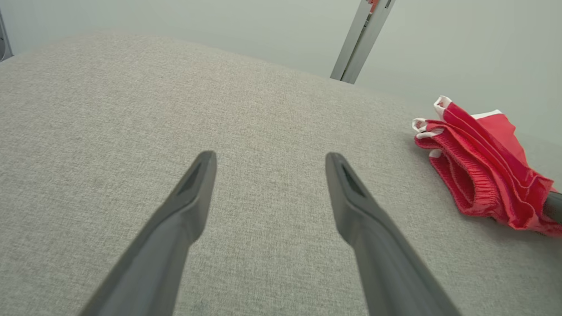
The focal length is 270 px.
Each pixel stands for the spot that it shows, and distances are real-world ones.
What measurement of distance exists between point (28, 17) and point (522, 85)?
57.41 inches

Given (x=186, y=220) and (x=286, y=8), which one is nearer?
(x=186, y=220)

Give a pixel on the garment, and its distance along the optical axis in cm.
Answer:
(485, 172), 25.9 cm

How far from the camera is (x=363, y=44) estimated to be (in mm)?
732

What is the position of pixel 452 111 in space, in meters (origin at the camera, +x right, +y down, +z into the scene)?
(0.184, -0.050, 0.297)

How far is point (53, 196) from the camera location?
0.175 metres

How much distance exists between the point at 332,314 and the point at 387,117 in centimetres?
28.8

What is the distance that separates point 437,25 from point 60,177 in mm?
842

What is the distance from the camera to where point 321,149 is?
0.286m

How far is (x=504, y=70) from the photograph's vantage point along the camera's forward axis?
76.8 cm

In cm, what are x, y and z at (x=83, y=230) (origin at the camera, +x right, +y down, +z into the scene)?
(-12.8, 4.7, 16.7)

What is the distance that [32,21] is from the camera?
0.702 metres

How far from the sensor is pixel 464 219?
0.269 metres

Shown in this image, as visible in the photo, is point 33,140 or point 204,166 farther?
point 33,140

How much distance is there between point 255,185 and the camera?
0.229 meters

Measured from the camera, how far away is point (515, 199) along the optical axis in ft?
0.812

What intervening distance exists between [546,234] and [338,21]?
2.011ft
